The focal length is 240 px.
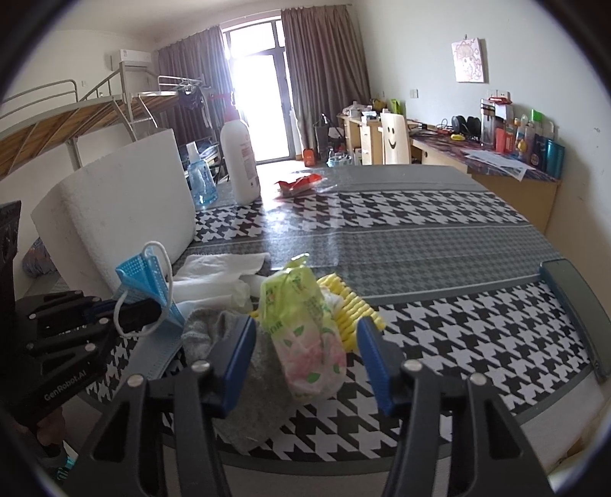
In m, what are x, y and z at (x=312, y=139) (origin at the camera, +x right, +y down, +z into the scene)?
(0.092, -1.869, 3.268)

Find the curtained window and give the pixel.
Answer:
(260, 96)

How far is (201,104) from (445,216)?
11.206 feet

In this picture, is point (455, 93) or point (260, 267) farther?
point (455, 93)

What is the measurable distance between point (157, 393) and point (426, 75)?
7.214 ft

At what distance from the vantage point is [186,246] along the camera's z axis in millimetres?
293

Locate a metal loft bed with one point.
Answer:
(76, 111)

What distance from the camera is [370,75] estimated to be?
2537mm

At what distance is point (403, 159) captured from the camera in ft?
3.064

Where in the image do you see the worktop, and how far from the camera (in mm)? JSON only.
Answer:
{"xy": [458, 245], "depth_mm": 226}

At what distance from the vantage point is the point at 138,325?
0.127 m

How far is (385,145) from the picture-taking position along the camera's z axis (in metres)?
1.163

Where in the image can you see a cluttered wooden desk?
(519, 196)

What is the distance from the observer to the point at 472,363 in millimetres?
121

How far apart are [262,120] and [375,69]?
196.9 centimetres

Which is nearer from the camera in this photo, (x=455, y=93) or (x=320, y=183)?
(x=320, y=183)

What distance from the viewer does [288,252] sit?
10.01 inches

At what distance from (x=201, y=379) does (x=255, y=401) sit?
56 mm

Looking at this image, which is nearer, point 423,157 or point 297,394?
point 297,394

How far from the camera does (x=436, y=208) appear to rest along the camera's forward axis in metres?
0.298

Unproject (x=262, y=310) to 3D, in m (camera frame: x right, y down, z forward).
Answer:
(-0.027, 0.030, 0.139)
